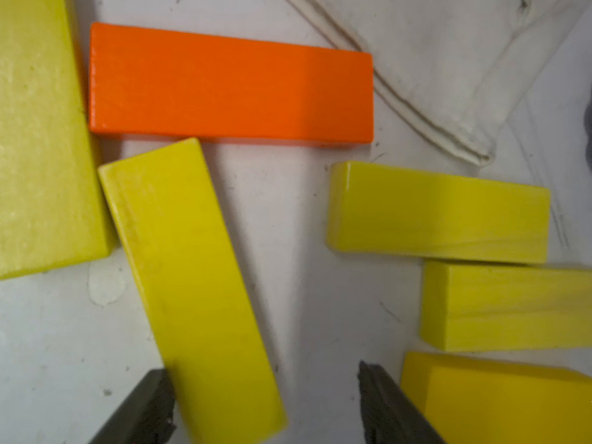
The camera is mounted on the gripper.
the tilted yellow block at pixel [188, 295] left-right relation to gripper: left
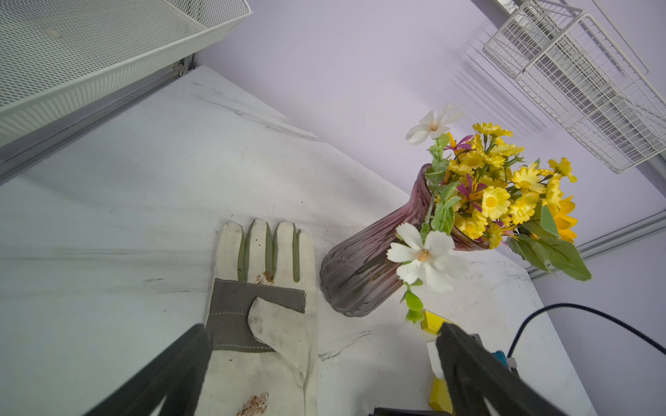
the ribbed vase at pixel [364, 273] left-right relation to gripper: right
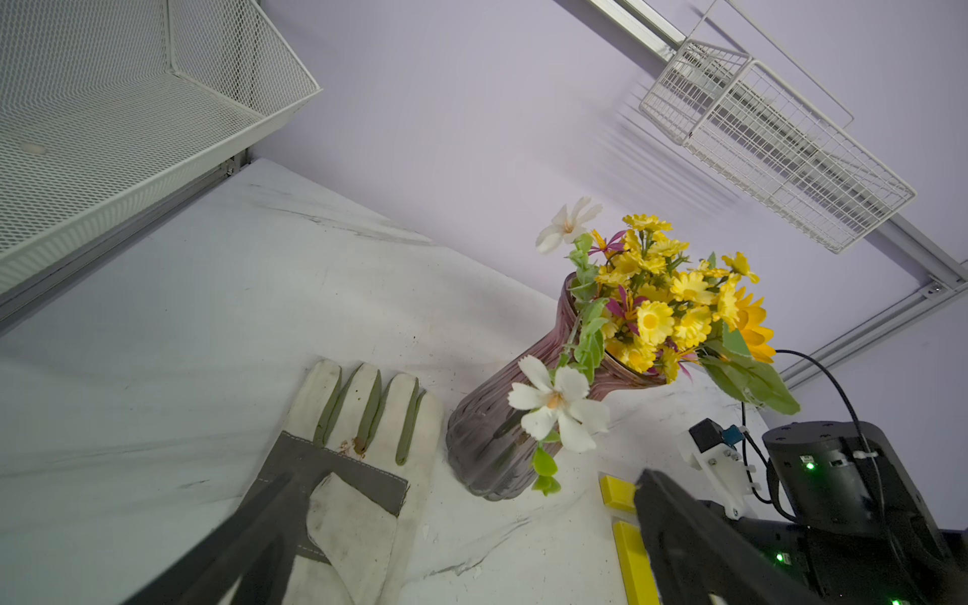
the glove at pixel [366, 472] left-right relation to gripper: left
